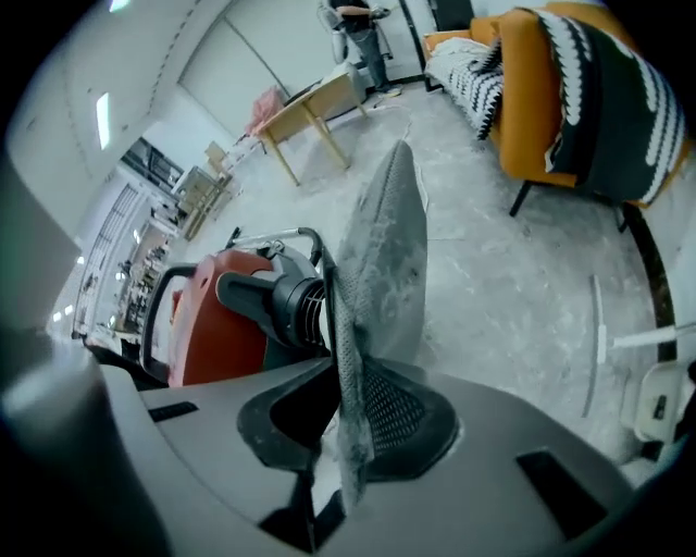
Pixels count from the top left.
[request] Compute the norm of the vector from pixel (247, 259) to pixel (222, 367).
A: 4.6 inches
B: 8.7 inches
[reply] A: 4.6 inches
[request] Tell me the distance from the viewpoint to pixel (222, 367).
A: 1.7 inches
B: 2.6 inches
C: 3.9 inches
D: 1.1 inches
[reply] C: 3.9 inches
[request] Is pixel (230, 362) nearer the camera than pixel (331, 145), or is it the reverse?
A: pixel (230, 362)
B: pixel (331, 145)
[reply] A: pixel (230, 362)
